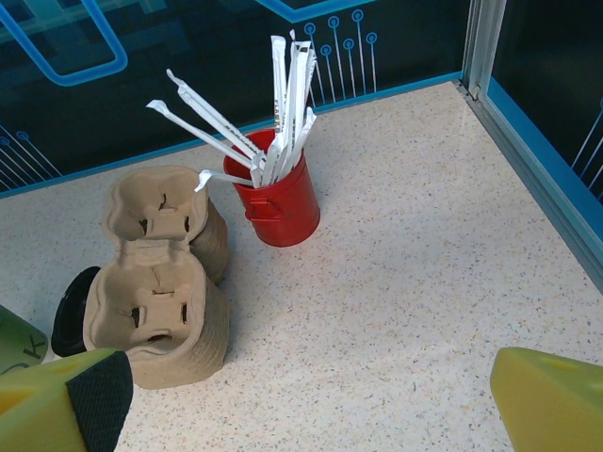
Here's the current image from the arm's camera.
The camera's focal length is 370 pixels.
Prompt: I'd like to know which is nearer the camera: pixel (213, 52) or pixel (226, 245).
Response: pixel (226, 245)

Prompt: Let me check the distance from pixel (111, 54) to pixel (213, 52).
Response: 0.151m

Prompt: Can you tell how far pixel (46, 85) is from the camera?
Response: 0.574m

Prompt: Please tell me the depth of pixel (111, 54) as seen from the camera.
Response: 0.550m

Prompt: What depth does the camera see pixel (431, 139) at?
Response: 0.538m

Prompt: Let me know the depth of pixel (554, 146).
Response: 0.491m

